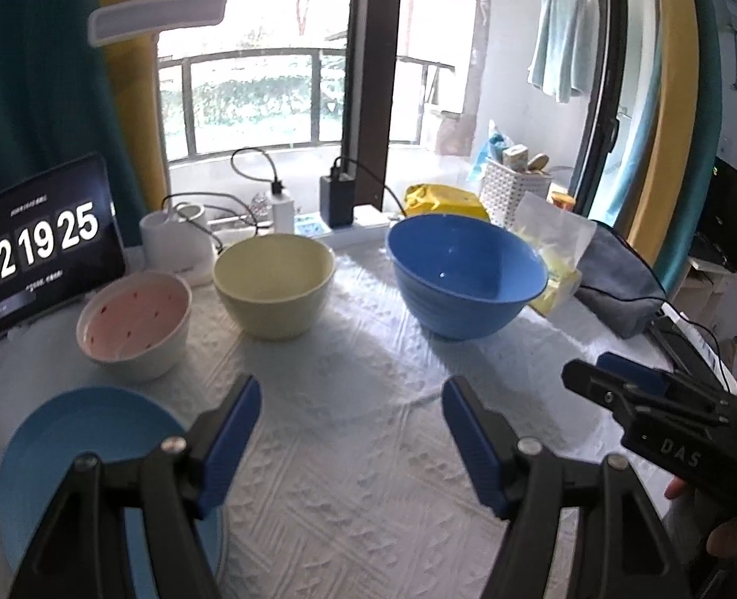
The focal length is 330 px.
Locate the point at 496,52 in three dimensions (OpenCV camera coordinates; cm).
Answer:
(92.9, -172.1, 168.2)

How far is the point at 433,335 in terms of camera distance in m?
0.331

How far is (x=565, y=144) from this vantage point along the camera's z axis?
165.8 centimetres

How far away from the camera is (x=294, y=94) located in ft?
5.316

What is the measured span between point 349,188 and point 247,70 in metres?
1.642

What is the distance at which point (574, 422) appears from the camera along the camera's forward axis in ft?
0.816

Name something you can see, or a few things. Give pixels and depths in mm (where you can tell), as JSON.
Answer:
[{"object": "tablet clock", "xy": [38, 252]}, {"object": "blue plate", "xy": [83, 425], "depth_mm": 167}]

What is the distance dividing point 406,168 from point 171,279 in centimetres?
205.0

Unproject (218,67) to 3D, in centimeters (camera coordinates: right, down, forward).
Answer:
(-80.6, -128.9, 133.0)

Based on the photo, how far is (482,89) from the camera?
1.861m

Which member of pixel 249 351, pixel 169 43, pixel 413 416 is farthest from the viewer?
pixel 169 43

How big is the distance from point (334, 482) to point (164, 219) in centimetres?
36.8

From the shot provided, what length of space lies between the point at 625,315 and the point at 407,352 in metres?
0.307

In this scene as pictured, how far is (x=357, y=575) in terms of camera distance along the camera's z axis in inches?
5.98

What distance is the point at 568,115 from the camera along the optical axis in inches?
61.12

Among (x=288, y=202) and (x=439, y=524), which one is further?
(x=288, y=202)

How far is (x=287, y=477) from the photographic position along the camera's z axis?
203 mm

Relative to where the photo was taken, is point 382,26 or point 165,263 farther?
point 382,26
